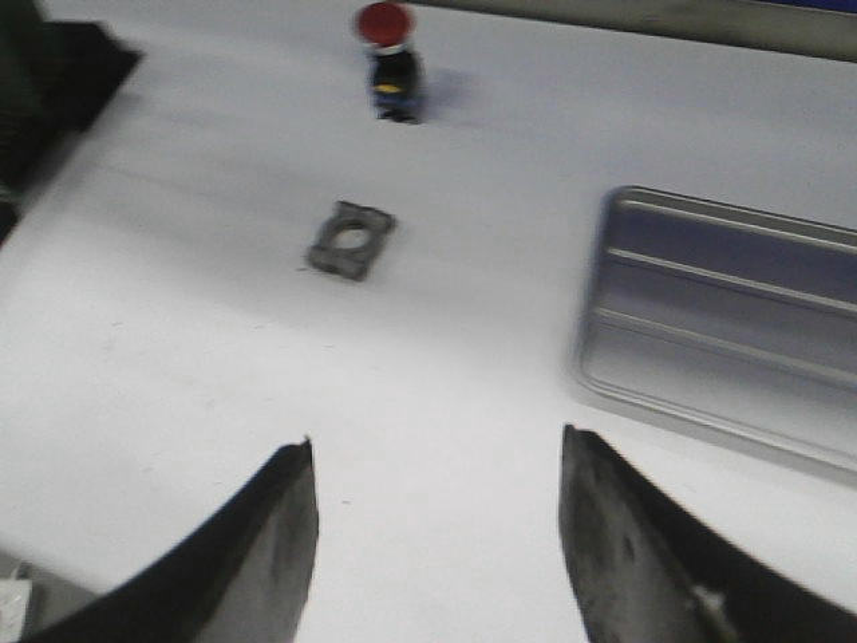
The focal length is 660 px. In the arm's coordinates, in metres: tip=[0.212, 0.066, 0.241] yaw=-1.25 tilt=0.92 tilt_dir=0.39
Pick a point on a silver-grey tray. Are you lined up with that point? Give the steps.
Silver-grey tray: at (721, 320)
Spot straight below the gripper: (492, 635)
Gap right in the image ~ 0.142 m
Gap up in the image ~ 0.157 m
Image right, in the arm's axes = (cos(yaw), sin(yaw)) = (cos(-1.25), sin(-1.25)) = (0.315, -0.949)
Image up, in the arm's axes = (-sin(yaw), cos(yaw)) = (0.949, 0.315)
Move = gap right * image right + gap up * image up = 0.142 * (0.315, -0.949) + 0.157 * (0.949, 0.315) = (0.194, -0.085) m
New position = tip + move = (0.212, 0.066) + (0.194, -0.085) = (0.406, -0.019) m
Length of the move = sqrt(0.194**2 + (-0.085)**2) = 0.212 m
Lined up (within 0.02 m)? 0.212 >= 0.02, so no
